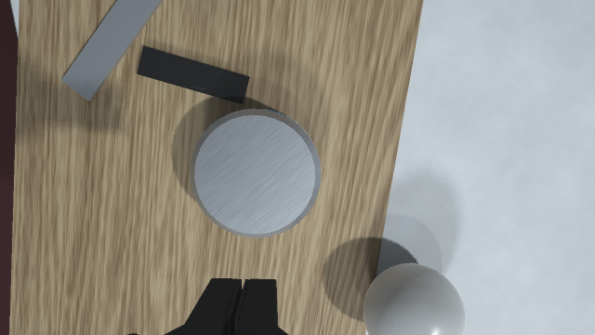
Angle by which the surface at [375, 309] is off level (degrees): 68
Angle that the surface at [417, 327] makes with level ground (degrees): 21
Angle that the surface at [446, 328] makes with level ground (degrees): 24
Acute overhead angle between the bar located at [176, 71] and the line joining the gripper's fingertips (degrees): 15
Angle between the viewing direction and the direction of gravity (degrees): 9
